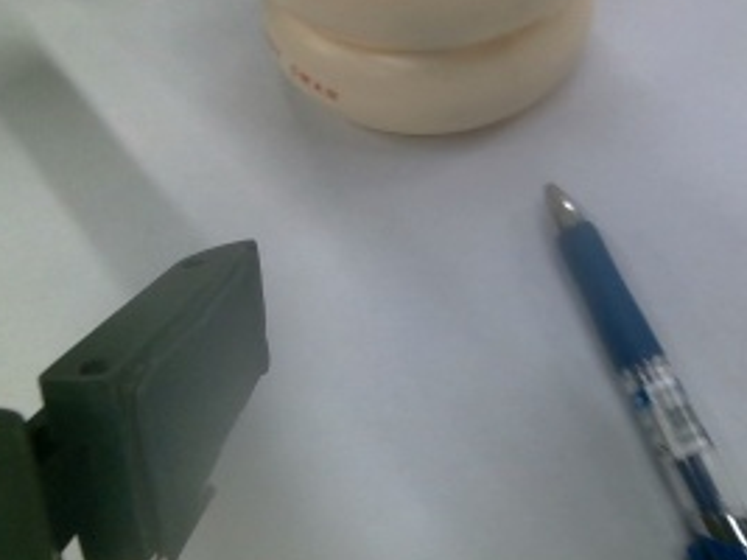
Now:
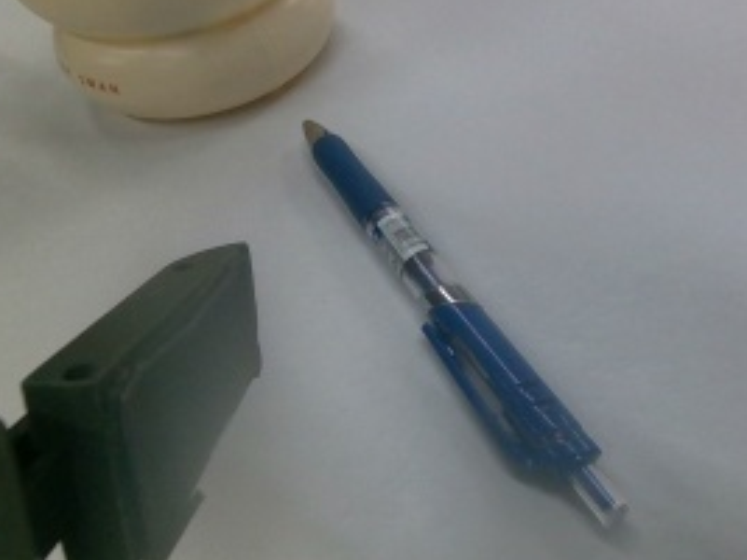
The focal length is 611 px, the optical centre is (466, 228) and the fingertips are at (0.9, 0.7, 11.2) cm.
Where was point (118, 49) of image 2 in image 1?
[348, 51]
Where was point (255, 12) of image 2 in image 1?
[520, 34]
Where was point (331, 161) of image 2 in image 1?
[578, 251]
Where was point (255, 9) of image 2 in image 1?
[521, 31]
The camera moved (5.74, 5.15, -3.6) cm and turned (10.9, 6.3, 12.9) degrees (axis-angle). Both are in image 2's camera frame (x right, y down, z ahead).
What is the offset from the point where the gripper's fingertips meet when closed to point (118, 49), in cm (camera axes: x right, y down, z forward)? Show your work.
Match in image 1: (348, 51)
Lens distortion: small
Without the rotation = (348, 51) rotated by (-10.9, -6.3, -12.9) degrees = (258, 205)
Parallax in y = 205 − 49 = 156 px
Pixels from centre = 205 − 228 = -23 px
Depth = (focal length × move down − pixels from centre × move ahead) / parallax = (611 × 5.15 − (-23) × (-3.6)) / 156 = (3146.65 − 82.8) / 156 = 3063.85 / 156 = 19.6 cm
Right of the camera ≈ -11.2 cm
Down from the camera ≈ -5.9 cm
From the fingertips = (right, down, depth) − fingertips = (-11.2, -5.9, 19.6) − (0.9, 0.7, 11.2) = (-12.1, -6.6, 8.4) cm
If I closed now, would that point be between the fingertips? no
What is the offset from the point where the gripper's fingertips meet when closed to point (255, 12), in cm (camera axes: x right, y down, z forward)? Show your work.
Match in image 1: (520, 34)
Lens distortion: small
Without the rotation = (520, 34) rotated by (-10.9, -6.3, -12.9) degrees = (422, 156)
Parallax in x = 422 − 255 = 167 px
Pixels from centre = 422 − 466 = -44 px
Depth = (focal length × move right − pixels from centre × move ahead) / parallax = (611 × 5.74 − (-44) × (-3.6)) / 167 = (3507.14 − 158.4) / 167 = 3348.74 / 167 = 20.1 cm
Right of the camera = (x − centre x) × depth / focal length = (255 − 466) × 20.1 / 611 = -6.9 cm
Down from the camera = (y − centre y) × depth / focal length = (12 − 228) × 20.1 / 611 = -7.1 cm
From the fingertips = (right, down, depth) − fingertips = (-6.9, -7.1, 20.1) − (0.9, 0.7, 11.2) = (-7.8, -7.8, 8.9) cm
If I closed now, would that point be between the fingertips? no
